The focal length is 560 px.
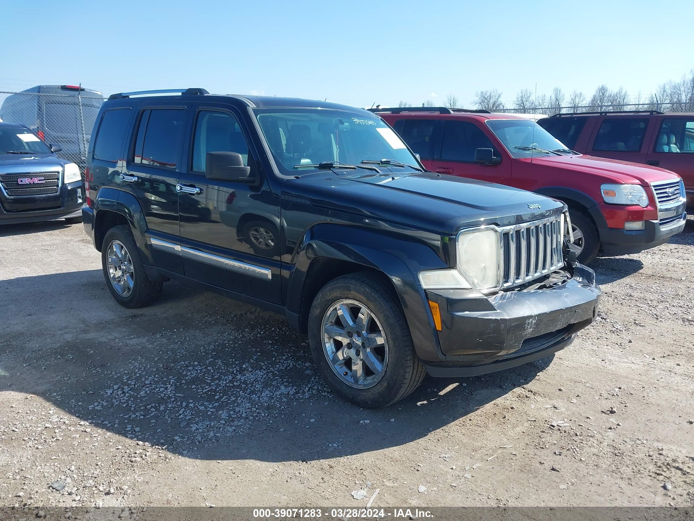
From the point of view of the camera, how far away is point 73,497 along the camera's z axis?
9.44 ft

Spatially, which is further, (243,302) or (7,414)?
(243,302)

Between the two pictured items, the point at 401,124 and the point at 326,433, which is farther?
the point at 401,124

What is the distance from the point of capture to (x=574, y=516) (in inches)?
106

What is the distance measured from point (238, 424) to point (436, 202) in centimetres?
188

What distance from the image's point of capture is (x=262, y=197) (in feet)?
13.6

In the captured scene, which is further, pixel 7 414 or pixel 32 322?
pixel 32 322

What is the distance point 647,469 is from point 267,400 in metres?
2.33

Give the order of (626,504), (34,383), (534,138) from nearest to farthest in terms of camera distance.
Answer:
(626,504) → (34,383) → (534,138)

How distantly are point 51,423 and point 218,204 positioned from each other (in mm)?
1923

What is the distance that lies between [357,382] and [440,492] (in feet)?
3.25

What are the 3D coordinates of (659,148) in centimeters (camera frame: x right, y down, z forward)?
(539, -194, 973)

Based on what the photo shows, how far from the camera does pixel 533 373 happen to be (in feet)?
13.9

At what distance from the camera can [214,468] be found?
3109mm

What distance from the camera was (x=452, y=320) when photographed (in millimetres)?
3182

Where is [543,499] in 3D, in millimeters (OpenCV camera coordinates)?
(986, 1196, 2824)

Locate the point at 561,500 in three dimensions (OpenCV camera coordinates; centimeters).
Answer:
(107, 120, 281)

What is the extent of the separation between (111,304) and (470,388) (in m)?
3.92

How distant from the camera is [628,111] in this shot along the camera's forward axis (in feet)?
33.7

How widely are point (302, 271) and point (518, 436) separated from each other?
5.69 ft

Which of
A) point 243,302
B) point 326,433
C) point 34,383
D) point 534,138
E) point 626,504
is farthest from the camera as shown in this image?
point 534,138

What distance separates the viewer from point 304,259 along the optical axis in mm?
3850

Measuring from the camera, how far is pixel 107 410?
3.74m
